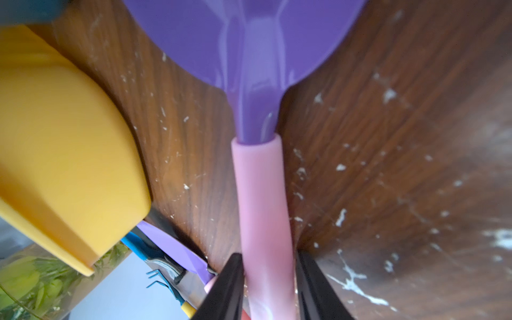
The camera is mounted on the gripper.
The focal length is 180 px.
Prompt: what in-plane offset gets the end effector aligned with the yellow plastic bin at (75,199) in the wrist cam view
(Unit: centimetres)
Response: left: 12 centimetres, up: 2 centimetres

